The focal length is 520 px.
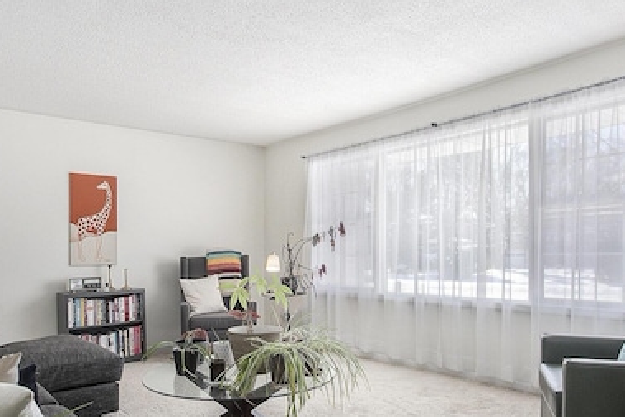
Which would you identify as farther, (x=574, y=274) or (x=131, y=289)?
(x=131, y=289)

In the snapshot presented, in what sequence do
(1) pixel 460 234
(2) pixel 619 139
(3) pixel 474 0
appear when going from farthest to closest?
(1) pixel 460 234, (2) pixel 619 139, (3) pixel 474 0

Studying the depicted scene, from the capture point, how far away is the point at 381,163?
5197 mm

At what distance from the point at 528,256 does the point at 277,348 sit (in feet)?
8.07

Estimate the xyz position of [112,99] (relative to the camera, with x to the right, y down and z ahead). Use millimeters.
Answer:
(-1764, -945, 4698)

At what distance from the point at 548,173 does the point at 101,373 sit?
339 cm

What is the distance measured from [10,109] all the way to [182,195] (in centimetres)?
188

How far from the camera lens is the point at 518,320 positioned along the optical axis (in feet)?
13.2

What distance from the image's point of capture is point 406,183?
494 centimetres

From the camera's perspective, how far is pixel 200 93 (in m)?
4.54

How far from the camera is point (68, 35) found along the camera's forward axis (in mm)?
3338

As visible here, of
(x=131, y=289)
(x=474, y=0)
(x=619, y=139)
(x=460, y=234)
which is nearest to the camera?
(x=474, y=0)

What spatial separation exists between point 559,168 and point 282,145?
352 centimetres

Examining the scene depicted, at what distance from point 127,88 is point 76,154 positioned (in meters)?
1.35

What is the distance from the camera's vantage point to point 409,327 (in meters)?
4.88

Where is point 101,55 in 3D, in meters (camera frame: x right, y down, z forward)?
(-1.45, -1.03, 3.67)

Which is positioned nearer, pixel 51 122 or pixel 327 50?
pixel 327 50

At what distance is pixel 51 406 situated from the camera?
2253mm

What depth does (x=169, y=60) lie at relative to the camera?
3784mm

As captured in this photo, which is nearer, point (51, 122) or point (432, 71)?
point (432, 71)

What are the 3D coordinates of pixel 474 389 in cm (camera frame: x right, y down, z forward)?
(126, 142, 398)

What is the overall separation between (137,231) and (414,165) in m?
3.02

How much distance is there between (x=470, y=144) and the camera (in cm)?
445
